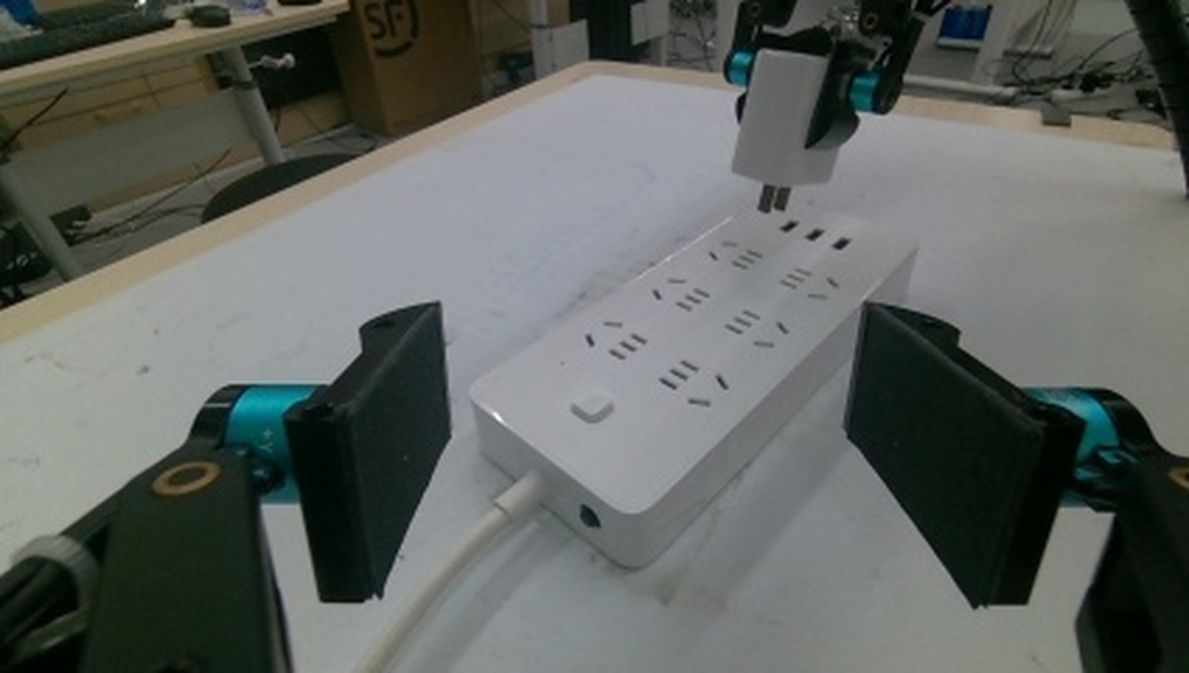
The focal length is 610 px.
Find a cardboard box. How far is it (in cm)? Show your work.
Position in the image: (402, 40)
Edges: (340, 73), (475, 49)
Span in pixels = √((475 - 340)² + (73 - 49)²) = 137 px
True span ≈ 57.2 cm
Distance = focal length × true span / span in pixels = 610 × 57.2 / 137 = 254.7 cm
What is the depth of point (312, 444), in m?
0.070
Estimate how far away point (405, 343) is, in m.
0.087
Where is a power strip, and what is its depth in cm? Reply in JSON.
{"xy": [640, 402], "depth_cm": 21.7}
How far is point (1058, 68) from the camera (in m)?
2.518
